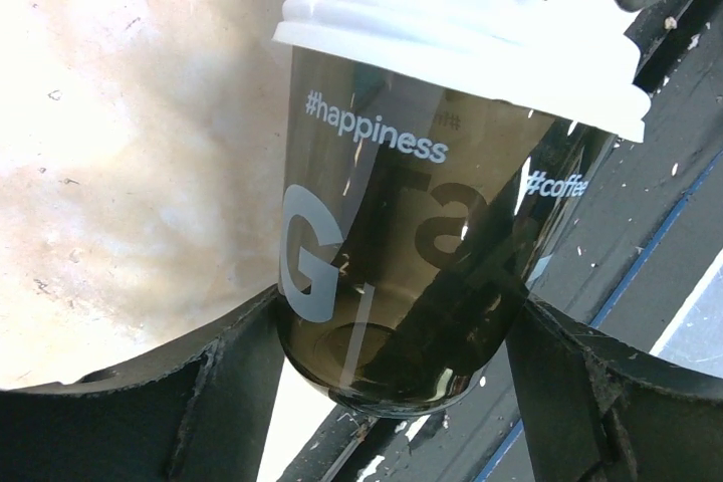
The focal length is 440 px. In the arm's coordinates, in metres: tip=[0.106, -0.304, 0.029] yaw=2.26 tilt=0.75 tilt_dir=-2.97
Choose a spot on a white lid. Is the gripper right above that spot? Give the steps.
White lid: pixel (539, 54)
Spot straight below the gripper: (394, 297)
Offset right in the picture ≈ -0.002 m
Offset up in the picture ≈ 0.067 m
Picture right, in the arm's axes = (cos(yaw), sin(yaw)) = (cos(2.26), sin(2.26)) = (-0.636, 0.772)
Picture up, in the arm's axes = (-sin(yaw), cos(yaw)) = (-0.772, -0.636)
Move = offset right × picture right + offset up × picture up = -0.002 × (-0.636, 0.772) + 0.067 × (-0.772, -0.636) = (-0.050, -0.044) m
Target = tip + move = (0.106, -0.304) + (-0.050, -0.044) = (0.056, -0.348) m
Distance to move = √((-0.050)² + (-0.044)²) = 0.067 m
Lined up (within 0.02 m)? 0.067 ≥ 0.02, so no
